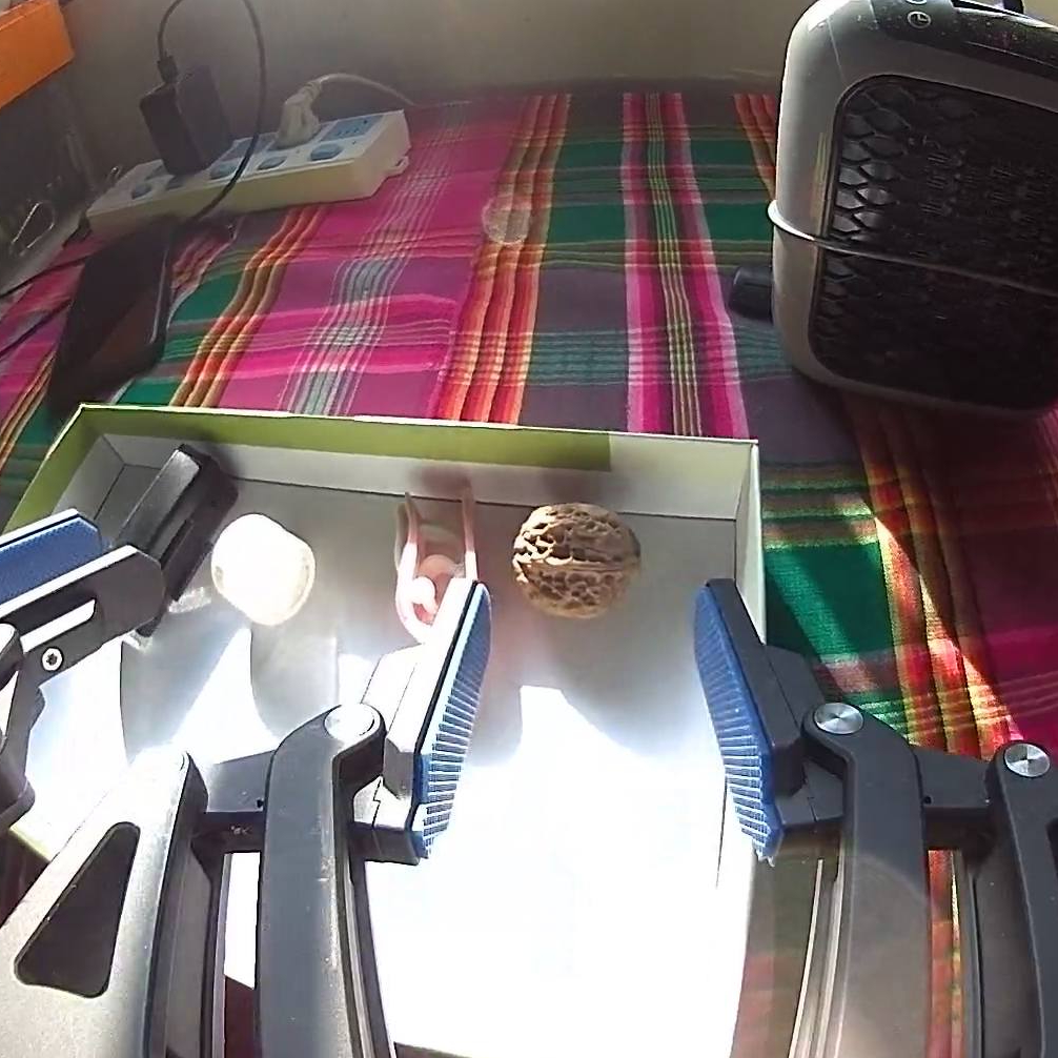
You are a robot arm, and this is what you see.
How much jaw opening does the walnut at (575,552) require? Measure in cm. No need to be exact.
3
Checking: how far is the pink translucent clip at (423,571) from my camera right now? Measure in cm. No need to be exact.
16
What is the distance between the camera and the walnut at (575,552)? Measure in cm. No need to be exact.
15
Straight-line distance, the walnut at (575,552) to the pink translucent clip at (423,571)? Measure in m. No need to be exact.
0.04
